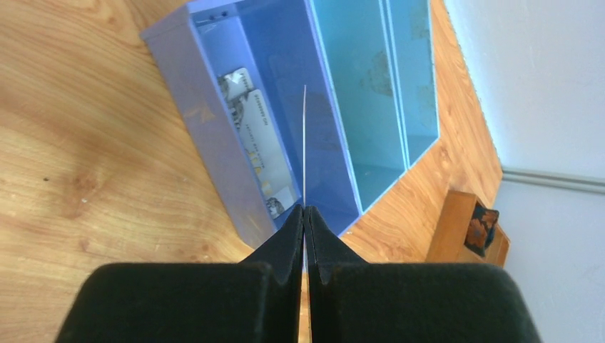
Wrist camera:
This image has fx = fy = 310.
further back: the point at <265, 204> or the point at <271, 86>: point at <271, 86>
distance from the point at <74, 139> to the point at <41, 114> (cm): 1.8
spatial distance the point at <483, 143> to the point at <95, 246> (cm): 69.5
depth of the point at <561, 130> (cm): 59.5
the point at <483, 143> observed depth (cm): 65.2
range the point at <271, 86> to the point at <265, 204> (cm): 10.4
